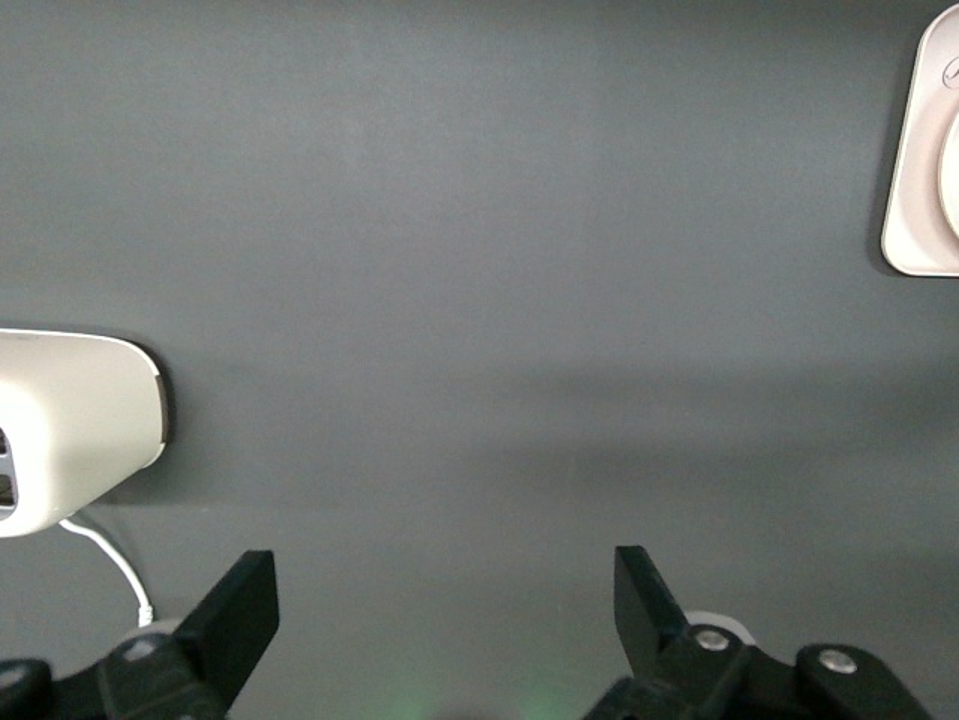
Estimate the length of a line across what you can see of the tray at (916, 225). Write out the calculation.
True span ≈ 19.8 cm
Edge pixels: (920, 39), (920, 275)
Apparent span = 275 − 39 = 236 px
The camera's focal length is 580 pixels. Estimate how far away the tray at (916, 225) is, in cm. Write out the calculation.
Depth = focal length × true span / apparent span = 580 × 19.8 / 236 = 48.7 cm
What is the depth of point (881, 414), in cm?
56.5
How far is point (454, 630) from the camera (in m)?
0.635
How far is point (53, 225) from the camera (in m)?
0.542
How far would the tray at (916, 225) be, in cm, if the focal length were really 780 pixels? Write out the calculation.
Depth = focal length × true span / apparent span = 780 × 19.8 / 236 = 65.4 cm
